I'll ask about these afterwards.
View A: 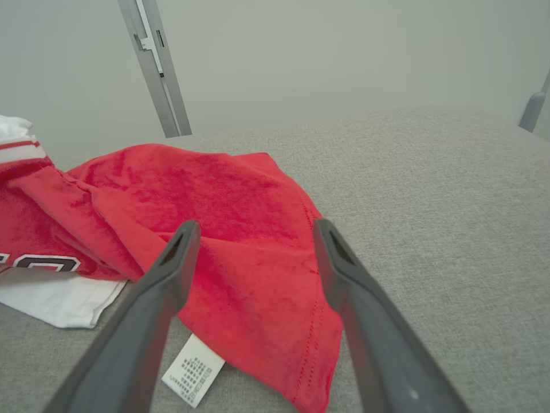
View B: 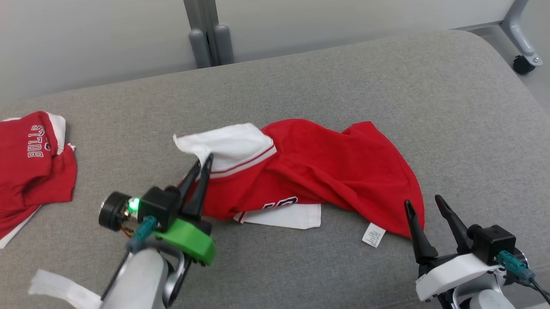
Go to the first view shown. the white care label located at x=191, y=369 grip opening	1.1 inches
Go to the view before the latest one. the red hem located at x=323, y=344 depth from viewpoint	6.0 inches
